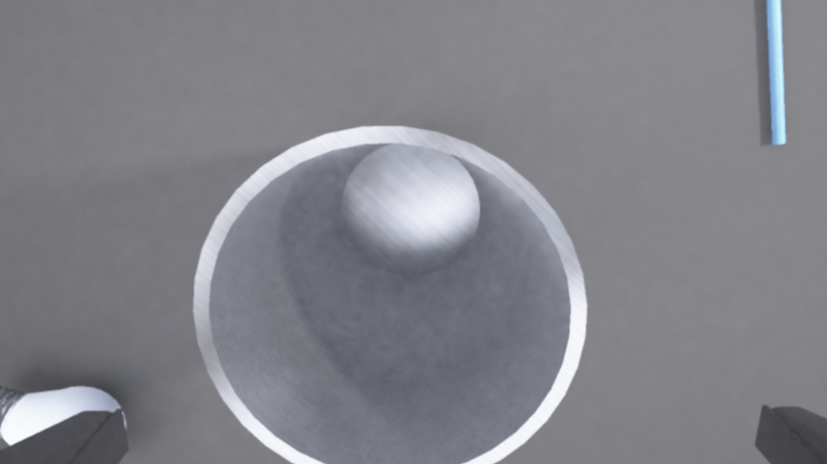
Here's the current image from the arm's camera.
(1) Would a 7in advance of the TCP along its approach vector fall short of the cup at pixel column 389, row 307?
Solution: No
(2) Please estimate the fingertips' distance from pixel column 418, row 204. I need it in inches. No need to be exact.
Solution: About 5in
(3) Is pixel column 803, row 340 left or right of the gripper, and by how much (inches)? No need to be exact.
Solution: 5in right
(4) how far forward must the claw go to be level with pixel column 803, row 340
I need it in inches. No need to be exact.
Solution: About 5in
